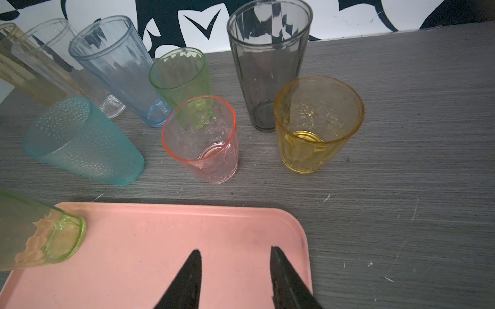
If you covered the half of the photo that doesn't show the tall blue tumbler at (x=119, y=70), which half would stay visible, left or right? Return JSON.
Answer: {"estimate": "left"}
To blur out the tall blue tumbler at (x=119, y=70) for privacy, which half of the image can stay sharp, left or right? Return JSON.
Answer: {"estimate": "right"}
